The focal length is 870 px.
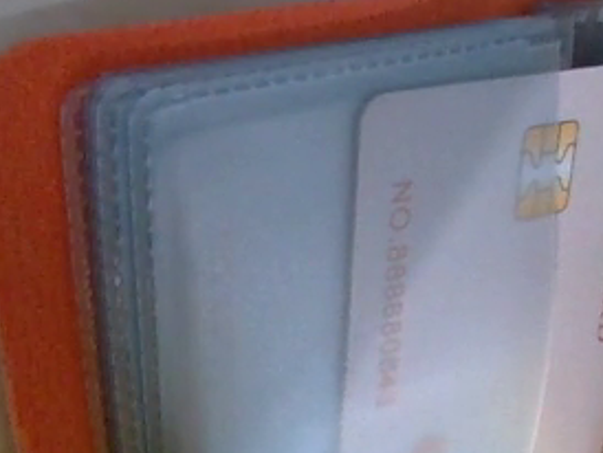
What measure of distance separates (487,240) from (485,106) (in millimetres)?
16

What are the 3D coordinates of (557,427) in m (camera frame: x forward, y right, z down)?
(0.127, 0.035, 0.028)

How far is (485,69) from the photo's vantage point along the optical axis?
0.096 m

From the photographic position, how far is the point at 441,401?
0.353 ft

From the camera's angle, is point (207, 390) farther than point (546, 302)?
No

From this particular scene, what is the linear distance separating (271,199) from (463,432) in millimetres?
46

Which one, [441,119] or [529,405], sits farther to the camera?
[529,405]

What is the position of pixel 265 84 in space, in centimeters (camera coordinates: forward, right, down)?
(8.0, -0.3, -1.3)

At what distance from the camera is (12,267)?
0.074 meters

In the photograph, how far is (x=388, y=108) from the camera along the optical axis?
89 millimetres

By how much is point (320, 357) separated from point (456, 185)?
0.079ft

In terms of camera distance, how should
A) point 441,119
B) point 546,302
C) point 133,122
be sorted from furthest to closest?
point 546,302
point 441,119
point 133,122

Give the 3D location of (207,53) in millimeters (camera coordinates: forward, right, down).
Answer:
(81, -9, -16)

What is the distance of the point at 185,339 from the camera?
0.273 ft

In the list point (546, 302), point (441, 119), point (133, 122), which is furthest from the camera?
point (546, 302)

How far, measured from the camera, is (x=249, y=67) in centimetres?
8.1

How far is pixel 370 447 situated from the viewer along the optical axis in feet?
0.336

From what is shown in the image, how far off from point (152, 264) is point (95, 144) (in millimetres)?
13

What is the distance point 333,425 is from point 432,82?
0.127ft

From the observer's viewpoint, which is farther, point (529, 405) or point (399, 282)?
point (529, 405)

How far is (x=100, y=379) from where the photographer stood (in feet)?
0.267

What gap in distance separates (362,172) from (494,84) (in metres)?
0.019

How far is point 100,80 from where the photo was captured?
74 mm
